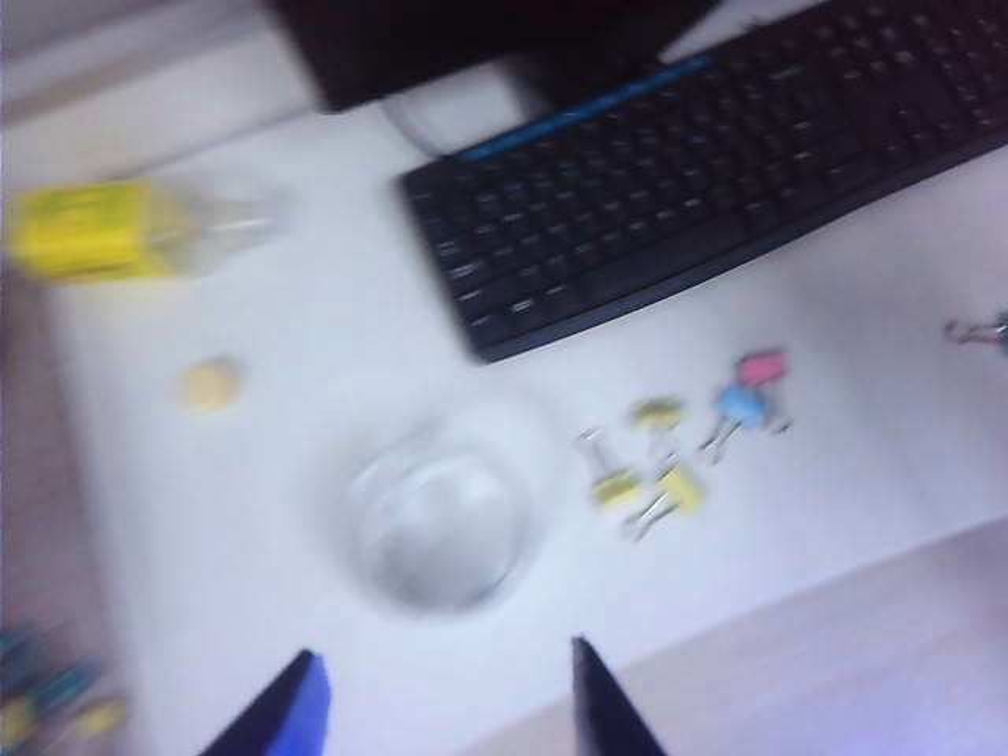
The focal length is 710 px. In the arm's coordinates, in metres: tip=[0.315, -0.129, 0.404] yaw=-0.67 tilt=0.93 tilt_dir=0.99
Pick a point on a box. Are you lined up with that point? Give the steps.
Box: pixel (440, 526)
Where the gripper would land if lowered vertically: (561, 690)
Gap right in the image ≈ -0.074 m
Gap up in the image ≈ 0.088 m
Image right, in the arm's axes = (cos(yaw), sin(yaw)) = (cos(-0.67), sin(-0.67)) = (0.784, -0.621)
Image up, in the arm's axes = (-sin(yaw), cos(yaw)) = (0.621, 0.784)
Move = gap right × image right + gap up × image up = -0.074 × (0.784, -0.621) + 0.088 × (0.621, 0.784) = (-0.003, 0.115) m
New position = tip + move = (0.315, -0.129) + (-0.003, 0.115) = (0.312, -0.014) m
Distance to move = √((-0.003)² + 0.115²) = 0.115 m
Lined up (within 0.02 m)? 0.115 ≥ 0.02, so no
